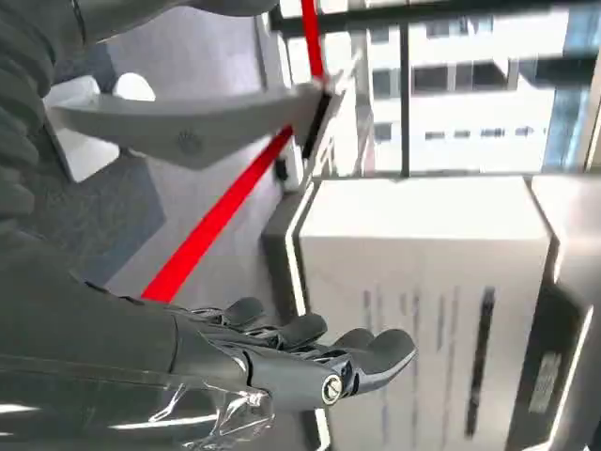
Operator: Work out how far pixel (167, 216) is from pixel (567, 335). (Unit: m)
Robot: approx 3.11 m
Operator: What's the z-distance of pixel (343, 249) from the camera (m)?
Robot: 3.33 m from the camera.
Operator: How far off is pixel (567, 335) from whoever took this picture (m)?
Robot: Somewhere near 3.13 m.
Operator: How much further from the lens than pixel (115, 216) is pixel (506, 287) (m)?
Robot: Around 1.29 m deeper.
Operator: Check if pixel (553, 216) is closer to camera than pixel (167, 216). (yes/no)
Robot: no
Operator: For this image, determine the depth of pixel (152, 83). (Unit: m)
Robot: Somewhere near 1.98 m.
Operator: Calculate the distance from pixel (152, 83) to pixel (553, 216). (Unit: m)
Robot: Estimated: 2.84 m.
